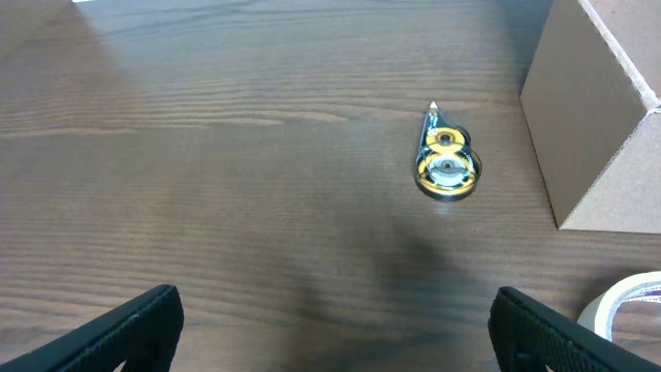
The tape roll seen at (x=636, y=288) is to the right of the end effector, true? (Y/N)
Y

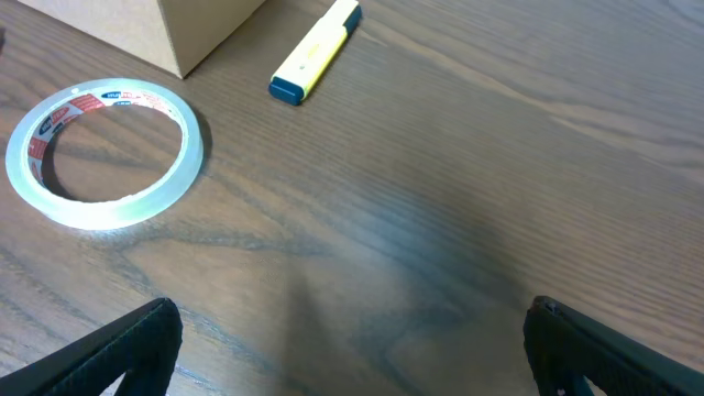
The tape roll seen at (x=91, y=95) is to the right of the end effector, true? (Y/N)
N

